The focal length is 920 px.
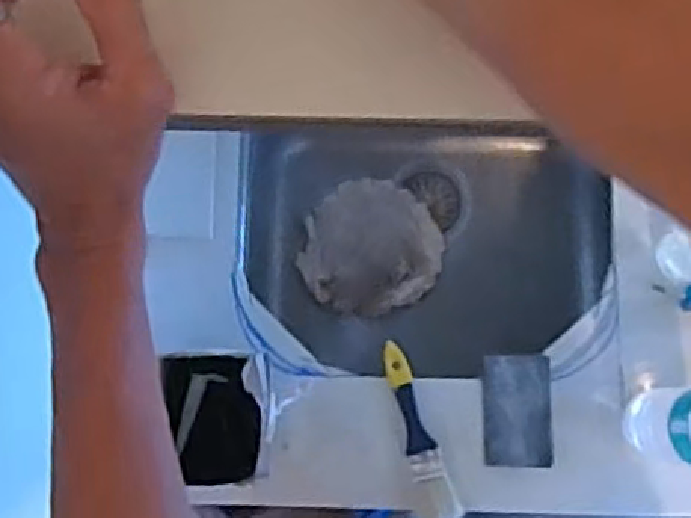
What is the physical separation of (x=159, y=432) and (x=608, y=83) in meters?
0.228

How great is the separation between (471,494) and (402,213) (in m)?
0.388

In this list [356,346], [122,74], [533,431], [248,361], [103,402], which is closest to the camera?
[122,74]

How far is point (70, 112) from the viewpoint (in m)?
0.329

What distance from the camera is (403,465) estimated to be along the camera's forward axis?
94.0 cm

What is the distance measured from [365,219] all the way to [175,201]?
31.7 cm

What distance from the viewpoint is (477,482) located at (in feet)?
3.087

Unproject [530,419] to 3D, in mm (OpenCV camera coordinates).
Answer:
(188, 163, 948)

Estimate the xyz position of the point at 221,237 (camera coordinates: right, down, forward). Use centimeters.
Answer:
(-13.3, -2.2, 97.8)

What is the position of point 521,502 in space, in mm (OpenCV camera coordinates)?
(177, 245, 936)

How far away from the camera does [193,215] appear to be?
37.84 inches

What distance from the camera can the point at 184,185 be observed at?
954 mm

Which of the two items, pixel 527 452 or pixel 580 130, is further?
pixel 527 452

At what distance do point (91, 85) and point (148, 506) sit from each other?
17.3 cm

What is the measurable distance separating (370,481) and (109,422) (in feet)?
1.903

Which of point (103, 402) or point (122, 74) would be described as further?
point (103, 402)

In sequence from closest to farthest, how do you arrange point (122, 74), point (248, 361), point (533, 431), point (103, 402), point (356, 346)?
point (122, 74)
point (103, 402)
point (248, 361)
point (533, 431)
point (356, 346)

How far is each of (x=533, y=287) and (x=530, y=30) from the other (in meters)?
0.831

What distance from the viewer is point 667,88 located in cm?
31.4

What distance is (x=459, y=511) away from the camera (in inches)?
36.80

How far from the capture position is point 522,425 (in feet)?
3.097

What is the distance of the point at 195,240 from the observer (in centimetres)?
95.8
